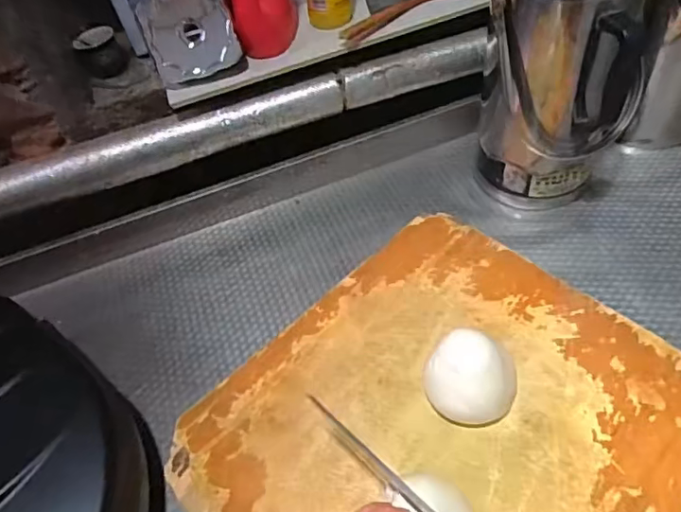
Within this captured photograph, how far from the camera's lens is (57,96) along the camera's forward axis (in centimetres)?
65.0

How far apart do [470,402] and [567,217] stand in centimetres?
32.2

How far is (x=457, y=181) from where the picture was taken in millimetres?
758

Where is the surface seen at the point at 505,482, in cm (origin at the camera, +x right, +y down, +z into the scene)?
(15.0, 20.5, 49.8)

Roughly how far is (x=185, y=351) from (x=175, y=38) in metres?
0.365

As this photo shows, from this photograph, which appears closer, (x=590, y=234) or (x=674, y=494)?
(x=674, y=494)

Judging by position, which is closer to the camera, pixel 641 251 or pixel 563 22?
pixel 563 22

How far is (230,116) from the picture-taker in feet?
2.218

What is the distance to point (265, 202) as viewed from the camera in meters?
0.761

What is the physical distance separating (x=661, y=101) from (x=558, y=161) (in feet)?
0.669

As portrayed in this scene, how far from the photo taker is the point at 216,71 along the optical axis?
0.643 m

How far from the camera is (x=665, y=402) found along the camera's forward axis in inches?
20.58

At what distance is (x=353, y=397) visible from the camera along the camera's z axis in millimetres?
562

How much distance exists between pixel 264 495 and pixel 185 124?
43.2 centimetres

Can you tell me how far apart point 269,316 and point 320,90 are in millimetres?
291

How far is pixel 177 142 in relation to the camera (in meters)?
0.669

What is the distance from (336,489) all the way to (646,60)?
63.0 centimetres

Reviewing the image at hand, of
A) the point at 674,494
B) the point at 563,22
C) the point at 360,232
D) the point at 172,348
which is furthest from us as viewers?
the point at 360,232

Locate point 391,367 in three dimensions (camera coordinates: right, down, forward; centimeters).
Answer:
(5.4, 11.8, 58.0)

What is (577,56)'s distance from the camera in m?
0.563

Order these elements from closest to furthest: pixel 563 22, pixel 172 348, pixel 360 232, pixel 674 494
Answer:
pixel 674 494 → pixel 563 22 → pixel 172 348 → pixel 360 232

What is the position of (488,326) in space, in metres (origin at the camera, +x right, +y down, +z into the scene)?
(0.161, 0.076, 0.592)
